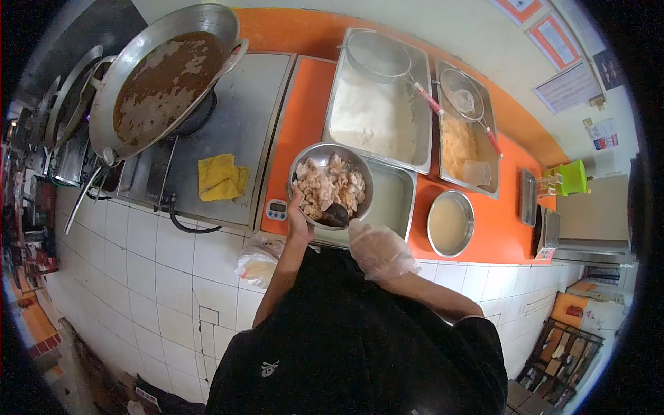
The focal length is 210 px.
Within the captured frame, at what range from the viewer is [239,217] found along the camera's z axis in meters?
0.63

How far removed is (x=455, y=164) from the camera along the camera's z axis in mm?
703

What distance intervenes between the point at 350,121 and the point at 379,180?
0.709ft

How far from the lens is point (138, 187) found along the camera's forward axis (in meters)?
0.56

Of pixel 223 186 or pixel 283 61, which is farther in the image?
pixel 283 61

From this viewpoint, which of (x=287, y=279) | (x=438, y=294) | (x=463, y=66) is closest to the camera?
(x=438, y=294)

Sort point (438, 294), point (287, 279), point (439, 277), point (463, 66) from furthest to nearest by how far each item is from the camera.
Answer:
point (439, 277) → point (463, 66) → point (287, 279) → point (438, 294)

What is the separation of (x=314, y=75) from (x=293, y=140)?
27.5 centimetres

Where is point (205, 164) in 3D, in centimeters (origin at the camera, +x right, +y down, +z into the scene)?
(-37.9, -13.7, 62.0)

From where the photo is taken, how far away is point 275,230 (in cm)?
62.5

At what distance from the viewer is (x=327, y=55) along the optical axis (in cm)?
66.4

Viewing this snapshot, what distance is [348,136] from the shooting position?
25.39 inches

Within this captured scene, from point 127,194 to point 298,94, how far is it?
768mm

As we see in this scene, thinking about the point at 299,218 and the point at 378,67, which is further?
the point at 378,67

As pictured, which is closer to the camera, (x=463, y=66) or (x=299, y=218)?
(x=299, y=218)

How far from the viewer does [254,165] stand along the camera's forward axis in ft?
2.12

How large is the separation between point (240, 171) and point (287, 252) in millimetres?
347

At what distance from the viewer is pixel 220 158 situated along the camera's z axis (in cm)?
62.7

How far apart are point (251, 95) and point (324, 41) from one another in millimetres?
375

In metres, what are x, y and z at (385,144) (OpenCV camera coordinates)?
(0.221, -0.208, 0.675)

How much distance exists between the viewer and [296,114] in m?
0.66

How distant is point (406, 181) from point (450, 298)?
0.38 metres

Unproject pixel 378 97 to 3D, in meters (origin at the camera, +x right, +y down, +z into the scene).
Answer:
(0.206, -0.384, 0.656)
